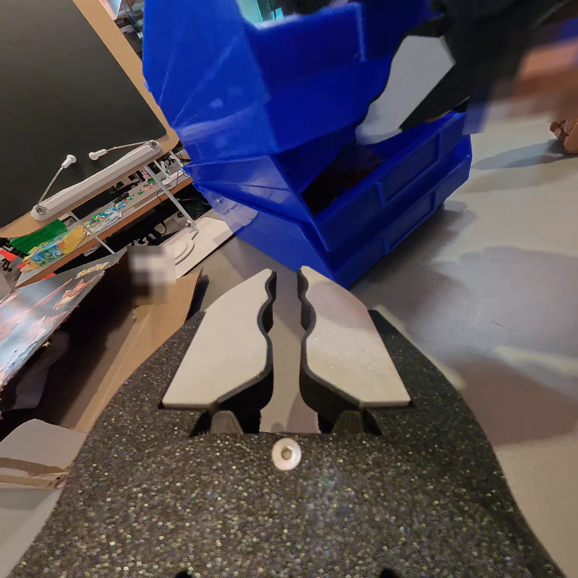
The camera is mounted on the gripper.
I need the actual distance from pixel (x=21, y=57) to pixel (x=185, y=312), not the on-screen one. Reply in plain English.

About 409 mm apart.

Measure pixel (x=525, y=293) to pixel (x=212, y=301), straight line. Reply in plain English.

roughly 318 mm

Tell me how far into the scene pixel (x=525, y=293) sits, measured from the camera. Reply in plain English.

I'd estimate 187 mm.

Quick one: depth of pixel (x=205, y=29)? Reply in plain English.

About 122 mm from the camera.

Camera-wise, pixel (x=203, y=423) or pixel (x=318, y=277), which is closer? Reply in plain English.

Pixel (x=203, y=423) is in front.

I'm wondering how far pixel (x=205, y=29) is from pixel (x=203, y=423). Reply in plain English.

Best guess: 176 mm.

